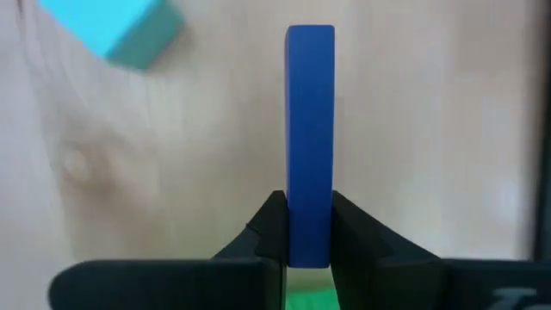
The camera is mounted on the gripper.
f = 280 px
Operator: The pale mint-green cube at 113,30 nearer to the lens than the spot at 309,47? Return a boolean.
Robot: false
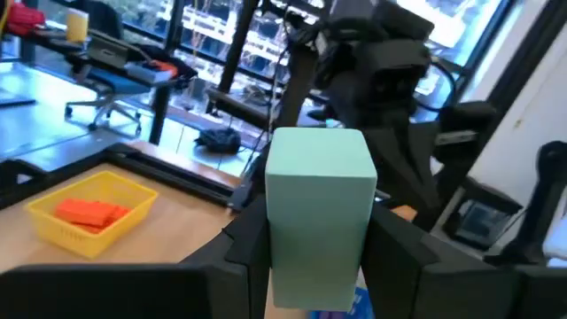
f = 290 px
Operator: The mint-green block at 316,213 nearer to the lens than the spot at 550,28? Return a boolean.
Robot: true
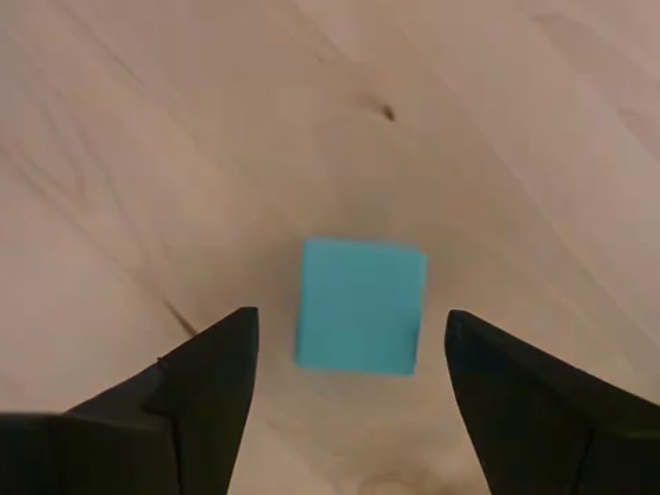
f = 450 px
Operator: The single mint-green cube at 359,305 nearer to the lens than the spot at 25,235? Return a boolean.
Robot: true
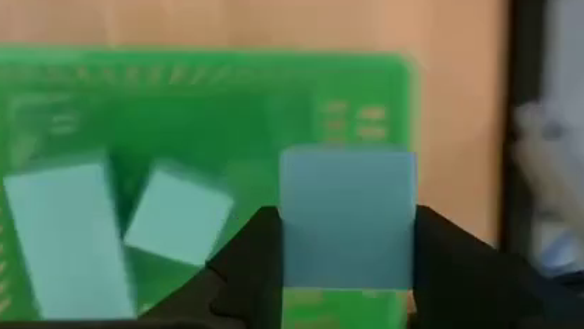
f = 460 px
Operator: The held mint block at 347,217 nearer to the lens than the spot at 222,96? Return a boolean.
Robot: true
